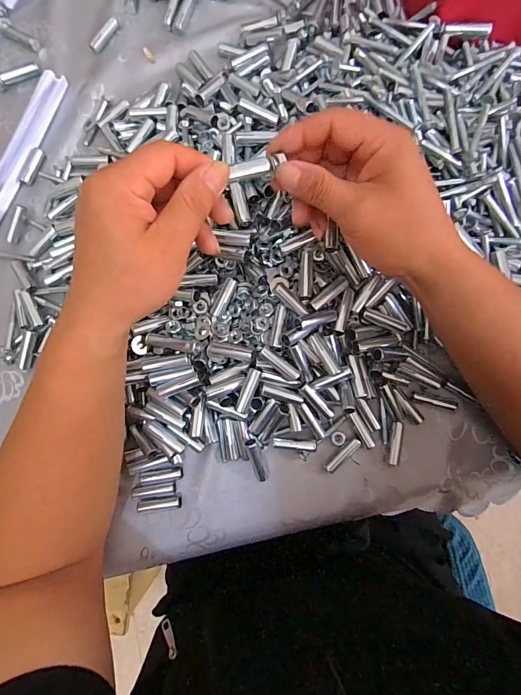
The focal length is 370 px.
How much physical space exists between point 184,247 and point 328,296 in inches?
5.50

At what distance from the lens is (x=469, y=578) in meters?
0.597

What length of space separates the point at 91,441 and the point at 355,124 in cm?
27.2

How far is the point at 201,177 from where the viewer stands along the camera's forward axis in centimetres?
22.3

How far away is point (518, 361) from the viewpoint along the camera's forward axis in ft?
0.840

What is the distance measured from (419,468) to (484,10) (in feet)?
1.378

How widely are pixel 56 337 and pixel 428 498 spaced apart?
0.337 meters

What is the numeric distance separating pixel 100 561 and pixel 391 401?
283mm

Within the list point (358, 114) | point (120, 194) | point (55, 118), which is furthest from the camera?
point (55, 118)

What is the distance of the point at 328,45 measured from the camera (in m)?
0.375

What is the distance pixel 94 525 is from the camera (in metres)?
0.286

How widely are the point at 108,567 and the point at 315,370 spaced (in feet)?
0.846

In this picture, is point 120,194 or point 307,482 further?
point 307,482

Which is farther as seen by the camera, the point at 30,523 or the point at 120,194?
the point at 30,523

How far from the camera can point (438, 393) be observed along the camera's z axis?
13.51 inches

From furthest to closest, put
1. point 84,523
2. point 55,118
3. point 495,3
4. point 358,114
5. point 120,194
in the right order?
1. point 55,118
2. point 495,3
3. point 84,523
4. point 358,114
5. point 120,194

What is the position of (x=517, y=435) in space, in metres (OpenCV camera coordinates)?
(0.209, 0.072, 0.300)

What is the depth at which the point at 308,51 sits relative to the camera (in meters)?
0.385

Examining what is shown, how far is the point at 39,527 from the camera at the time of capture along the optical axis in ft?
0.787

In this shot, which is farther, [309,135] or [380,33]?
[380,33]

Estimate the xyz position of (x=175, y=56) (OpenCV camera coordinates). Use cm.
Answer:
(-9.3, -31.6, 40.0)

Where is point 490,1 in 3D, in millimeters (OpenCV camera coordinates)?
(207, -310, 330)

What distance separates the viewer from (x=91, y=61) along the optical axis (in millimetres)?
406
